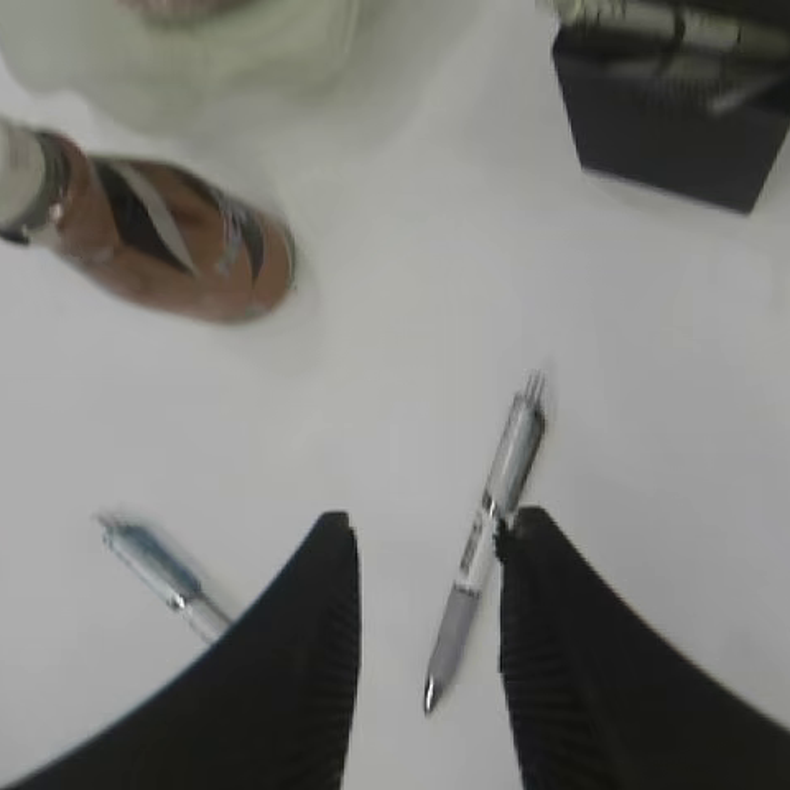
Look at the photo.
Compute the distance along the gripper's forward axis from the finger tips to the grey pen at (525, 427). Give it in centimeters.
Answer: The grey pen at (525, 427) is 18.5 centimeters ahead.
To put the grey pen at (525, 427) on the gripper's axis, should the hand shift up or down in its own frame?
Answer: Go down.
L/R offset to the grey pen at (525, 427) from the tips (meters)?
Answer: Close to 0.044 meters right.
